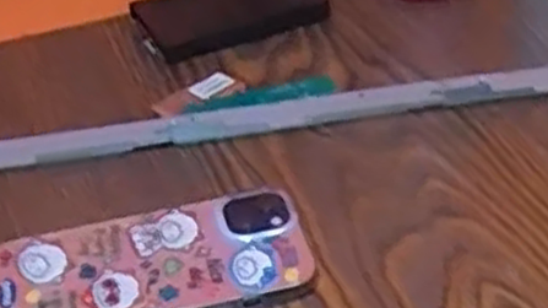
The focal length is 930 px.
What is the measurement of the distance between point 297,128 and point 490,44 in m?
0.167

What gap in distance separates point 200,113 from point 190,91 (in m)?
0.032

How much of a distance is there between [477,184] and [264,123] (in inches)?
4.84

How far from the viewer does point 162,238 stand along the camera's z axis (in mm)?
431

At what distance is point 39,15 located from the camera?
65.8 centimetres

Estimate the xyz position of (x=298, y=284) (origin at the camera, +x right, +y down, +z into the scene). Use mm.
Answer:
(11, 57, 405)

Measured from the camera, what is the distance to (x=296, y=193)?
452 mm

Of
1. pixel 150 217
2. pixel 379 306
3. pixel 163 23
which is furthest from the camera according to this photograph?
pixel 163 23

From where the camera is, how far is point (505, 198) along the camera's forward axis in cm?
45.0

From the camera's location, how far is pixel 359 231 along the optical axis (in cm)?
43.6

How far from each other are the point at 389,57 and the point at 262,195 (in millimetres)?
160

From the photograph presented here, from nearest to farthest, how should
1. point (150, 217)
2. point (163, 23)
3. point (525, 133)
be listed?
point (150, 217), point (525, 133), point (163, 23)

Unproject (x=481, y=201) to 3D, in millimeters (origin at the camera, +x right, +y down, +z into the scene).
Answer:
(101, 23, 449)

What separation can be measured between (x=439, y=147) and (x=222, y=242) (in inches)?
5.16

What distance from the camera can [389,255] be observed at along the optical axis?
1.394 ft

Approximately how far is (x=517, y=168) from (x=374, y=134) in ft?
0.253

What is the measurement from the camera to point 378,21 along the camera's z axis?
60.2cm

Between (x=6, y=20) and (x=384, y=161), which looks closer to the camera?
(x=384, y=161)

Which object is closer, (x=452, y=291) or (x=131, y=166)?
(x=452, y=291)

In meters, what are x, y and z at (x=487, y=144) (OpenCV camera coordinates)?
(0.112, -0.005, 0.486)

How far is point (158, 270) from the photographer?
1.367 ft

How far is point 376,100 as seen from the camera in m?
0.513

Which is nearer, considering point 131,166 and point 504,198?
point 504,198
